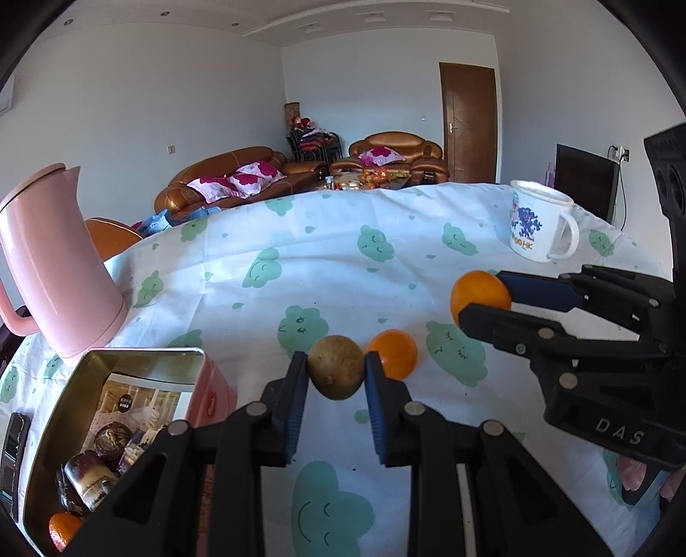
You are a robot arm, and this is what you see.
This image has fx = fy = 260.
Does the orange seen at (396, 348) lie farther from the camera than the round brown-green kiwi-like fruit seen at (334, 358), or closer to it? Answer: Farther
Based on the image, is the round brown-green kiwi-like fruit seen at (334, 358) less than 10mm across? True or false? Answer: False
